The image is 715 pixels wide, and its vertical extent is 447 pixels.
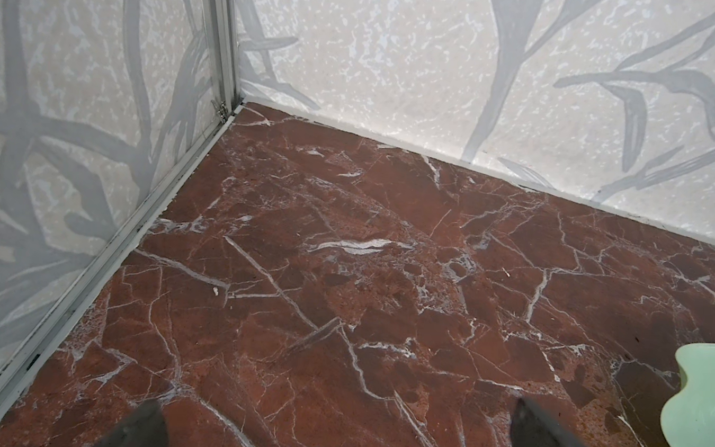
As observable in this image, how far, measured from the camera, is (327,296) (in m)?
0.366

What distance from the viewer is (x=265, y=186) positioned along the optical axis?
438 millimetres

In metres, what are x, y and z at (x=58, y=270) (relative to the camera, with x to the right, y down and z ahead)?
(-0.304, 0.044, 0.345)

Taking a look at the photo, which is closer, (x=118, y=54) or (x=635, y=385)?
(x=118, y=54)

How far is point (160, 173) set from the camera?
0.467 m

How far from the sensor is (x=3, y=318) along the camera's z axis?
0.300 metres

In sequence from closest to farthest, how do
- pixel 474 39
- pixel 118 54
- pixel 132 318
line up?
1. pixel 132 318
2. pixel 118 54
3. pixel 474 39

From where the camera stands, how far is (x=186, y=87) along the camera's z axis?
472mm

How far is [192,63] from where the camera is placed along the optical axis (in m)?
0.469

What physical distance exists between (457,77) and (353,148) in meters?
0.165

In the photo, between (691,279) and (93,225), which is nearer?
(93,225)

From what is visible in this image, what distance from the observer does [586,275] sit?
45.2 centimetres

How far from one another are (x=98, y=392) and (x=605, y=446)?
1.422 feet

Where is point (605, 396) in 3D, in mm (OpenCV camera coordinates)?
(237, 156, 361)

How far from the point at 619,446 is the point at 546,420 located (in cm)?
34.4

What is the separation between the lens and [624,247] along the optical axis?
0.493 meters

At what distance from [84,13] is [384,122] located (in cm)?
38.3

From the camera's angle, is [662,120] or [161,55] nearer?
[161,55]

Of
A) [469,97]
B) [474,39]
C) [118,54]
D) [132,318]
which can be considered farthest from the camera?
[469,97]

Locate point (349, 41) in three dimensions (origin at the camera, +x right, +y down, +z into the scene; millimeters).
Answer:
(-13, -233, 483)

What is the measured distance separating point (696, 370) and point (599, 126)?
0.952 feet

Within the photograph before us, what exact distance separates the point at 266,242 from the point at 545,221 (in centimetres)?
36.8

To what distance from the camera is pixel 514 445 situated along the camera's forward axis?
3.76 inches
